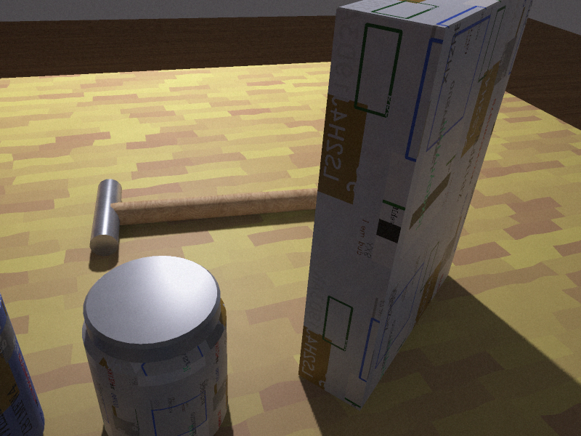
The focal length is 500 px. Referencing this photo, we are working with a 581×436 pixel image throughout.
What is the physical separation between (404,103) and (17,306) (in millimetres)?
378

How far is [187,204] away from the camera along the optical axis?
0.55 metres

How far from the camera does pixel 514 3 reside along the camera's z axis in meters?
0.31

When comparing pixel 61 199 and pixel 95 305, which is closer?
pixel 95 305

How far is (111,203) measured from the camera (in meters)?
0.53

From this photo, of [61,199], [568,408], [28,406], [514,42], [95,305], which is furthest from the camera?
[61,199]

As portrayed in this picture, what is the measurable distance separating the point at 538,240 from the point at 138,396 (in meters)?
0.47

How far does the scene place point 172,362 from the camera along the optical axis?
11.05 inches

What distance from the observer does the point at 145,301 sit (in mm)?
296

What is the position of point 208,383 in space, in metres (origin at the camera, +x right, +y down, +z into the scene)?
(-0.050, 0.102, 0.307)

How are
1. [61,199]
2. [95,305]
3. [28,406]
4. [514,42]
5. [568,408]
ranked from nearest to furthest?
[95,305] → [28,406] → [514,42] → [568,408] → [61,199]

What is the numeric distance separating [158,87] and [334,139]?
0.70 m

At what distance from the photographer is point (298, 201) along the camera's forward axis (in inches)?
22.58

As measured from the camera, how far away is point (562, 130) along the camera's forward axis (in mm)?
847

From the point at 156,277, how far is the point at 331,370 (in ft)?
0.48

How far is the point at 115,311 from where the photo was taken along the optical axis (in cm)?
28.8

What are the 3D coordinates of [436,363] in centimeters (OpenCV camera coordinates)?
(12.1, 12.0, 41.2)

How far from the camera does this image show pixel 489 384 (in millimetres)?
398

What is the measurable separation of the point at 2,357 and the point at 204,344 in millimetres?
111

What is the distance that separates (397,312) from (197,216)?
10.81 inches

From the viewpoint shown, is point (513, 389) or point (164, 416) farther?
point (513, 389)

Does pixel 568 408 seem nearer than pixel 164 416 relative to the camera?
No

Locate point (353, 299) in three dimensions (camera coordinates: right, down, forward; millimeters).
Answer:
(41, 53, 322)
